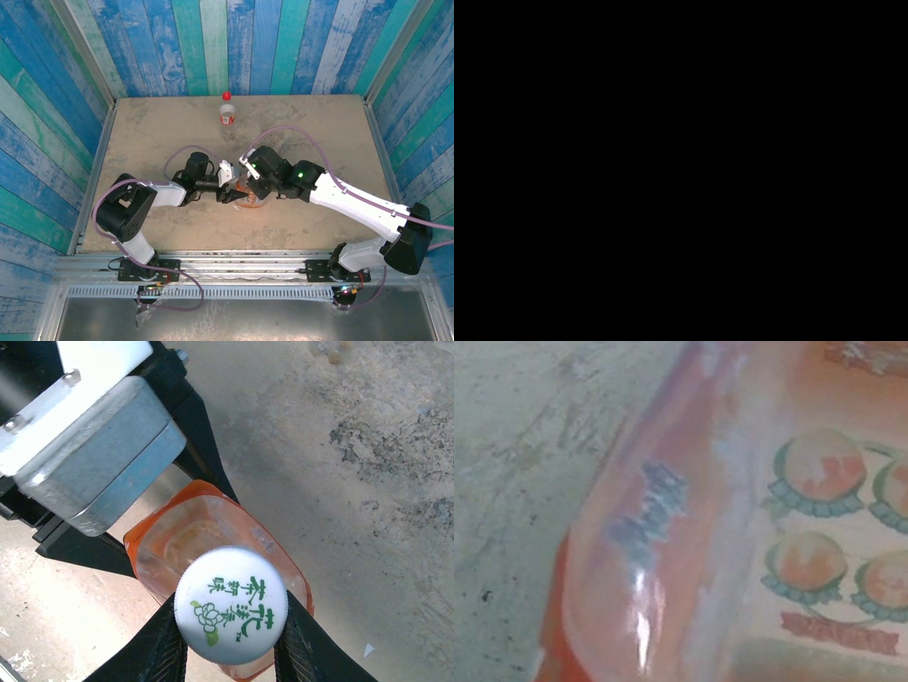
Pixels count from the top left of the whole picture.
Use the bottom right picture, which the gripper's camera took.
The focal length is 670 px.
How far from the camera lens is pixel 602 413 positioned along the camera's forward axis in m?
0.352

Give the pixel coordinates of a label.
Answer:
[867,528]

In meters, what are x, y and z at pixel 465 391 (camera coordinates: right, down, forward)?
(-0.109, -0.061, 0.373)

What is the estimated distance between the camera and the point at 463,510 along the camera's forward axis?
300 millimetres

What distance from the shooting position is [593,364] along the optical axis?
392 millimetres

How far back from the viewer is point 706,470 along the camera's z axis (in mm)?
237

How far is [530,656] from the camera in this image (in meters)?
0.235

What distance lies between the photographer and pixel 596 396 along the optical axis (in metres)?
0.364

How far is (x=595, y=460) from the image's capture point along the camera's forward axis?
0.321 metres

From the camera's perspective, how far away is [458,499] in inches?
12.00

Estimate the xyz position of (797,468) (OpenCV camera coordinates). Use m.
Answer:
(0.042, -0.015, 0.242)
